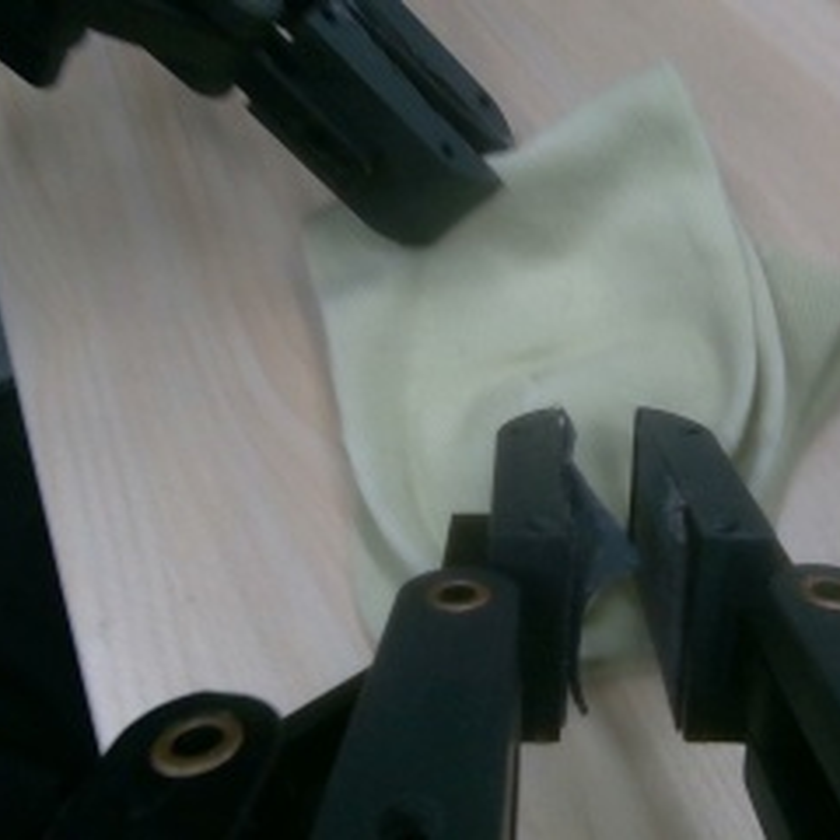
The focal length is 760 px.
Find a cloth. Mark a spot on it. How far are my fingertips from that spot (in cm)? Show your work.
Where the fingertips would meet: pixel (587, 464), depth ≈ 11.2 cm
Cloth: pixel (596, 306), depth ≈ 12.9 cm
Ahead = object depth − fingertip depth = 12.9 − 11.2 = 1.7 cm
Right of the fingertips ≈ 0.3 cm
Down from the fingertips ≈ -2.6 cm
Straight-line distance = √(ahead² + right² + down²) = √(1.7² + 0.3² + (-2.6)²) = 3.1 cm
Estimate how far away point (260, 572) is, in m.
0.136
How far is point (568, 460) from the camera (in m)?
0.086
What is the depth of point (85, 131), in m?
0.198
